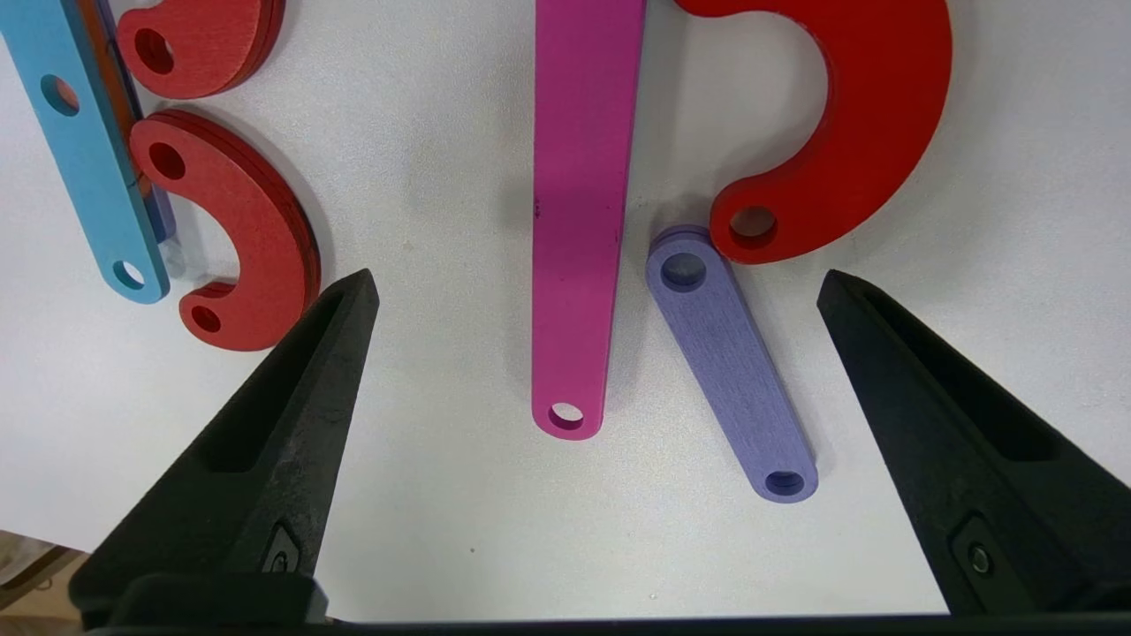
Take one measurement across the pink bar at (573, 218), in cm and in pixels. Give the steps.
Physical span ≈ 2.0 cm
Endpoints: (534, 218), (624, 220)
Span in pixels = √((624 - 534)² + (220 - 218)²) = 90 px
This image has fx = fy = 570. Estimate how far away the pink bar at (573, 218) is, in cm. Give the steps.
Distance from the camera = focal length · physical span / span in pixels = 570 · 2.0 / 90 = 12.7 cm
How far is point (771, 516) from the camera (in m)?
0.175
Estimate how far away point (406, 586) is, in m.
0.246
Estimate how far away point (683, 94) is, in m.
0.117
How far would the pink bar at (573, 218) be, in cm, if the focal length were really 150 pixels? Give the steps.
Distance from the camera = focal length · physical span / span in pixels = 150 · 2.0 / 90 = 3.3 cm
